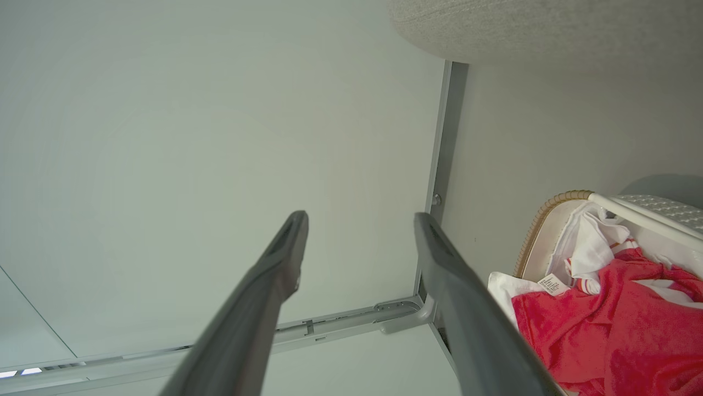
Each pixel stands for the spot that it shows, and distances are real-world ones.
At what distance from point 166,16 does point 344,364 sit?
97.7 cm

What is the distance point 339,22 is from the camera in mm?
589

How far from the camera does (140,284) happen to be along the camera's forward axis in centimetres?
80.3

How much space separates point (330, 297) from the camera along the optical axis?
3.359 feet

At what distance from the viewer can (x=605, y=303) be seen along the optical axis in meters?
0.323

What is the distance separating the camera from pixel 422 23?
275mm

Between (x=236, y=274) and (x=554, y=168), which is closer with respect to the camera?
(x=554, y=168)

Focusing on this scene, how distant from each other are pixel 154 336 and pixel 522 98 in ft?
4.150

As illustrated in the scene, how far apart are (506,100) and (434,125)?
0.206m

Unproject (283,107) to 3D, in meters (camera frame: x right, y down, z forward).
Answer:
(-0.165, -0.271, 0.661)

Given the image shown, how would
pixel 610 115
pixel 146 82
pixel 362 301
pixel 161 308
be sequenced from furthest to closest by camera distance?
pixel 362 301, pixel 161 308, pixel 146 82, pixel 610 115

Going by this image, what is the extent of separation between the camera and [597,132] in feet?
1.292

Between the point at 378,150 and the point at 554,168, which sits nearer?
the point at 554,168

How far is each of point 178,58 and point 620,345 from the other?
87.8 cm

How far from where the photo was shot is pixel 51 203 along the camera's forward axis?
62.9cm

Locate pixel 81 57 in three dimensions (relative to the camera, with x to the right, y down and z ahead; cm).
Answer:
(-54.7, -32.9, 52.4)

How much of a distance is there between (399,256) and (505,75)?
0.623 m

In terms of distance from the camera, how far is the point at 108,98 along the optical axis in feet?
1.868

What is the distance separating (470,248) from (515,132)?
1.156 ft

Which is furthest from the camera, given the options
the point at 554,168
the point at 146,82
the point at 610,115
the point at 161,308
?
the point at 161,308

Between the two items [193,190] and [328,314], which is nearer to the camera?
[193,190]

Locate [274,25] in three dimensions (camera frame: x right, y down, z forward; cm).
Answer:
(-16.4, -41.3, 57.5)

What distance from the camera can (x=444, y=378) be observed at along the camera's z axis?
78.4 centimetres
